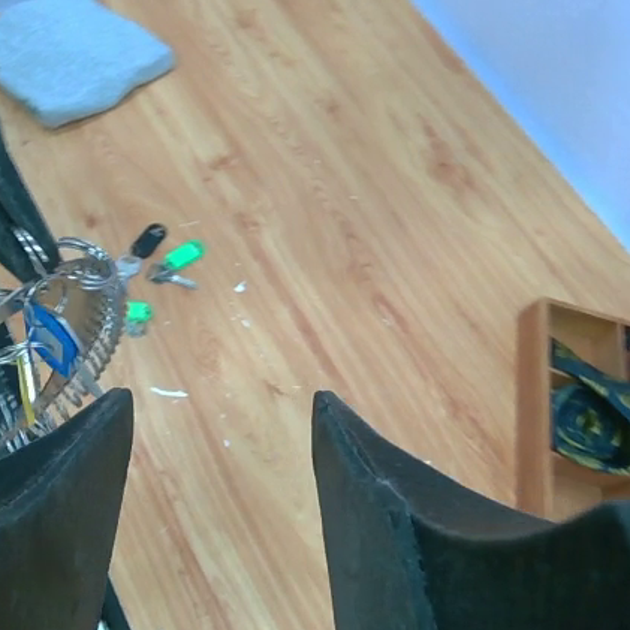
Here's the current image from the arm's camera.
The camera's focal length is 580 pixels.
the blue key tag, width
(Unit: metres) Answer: 0.012m
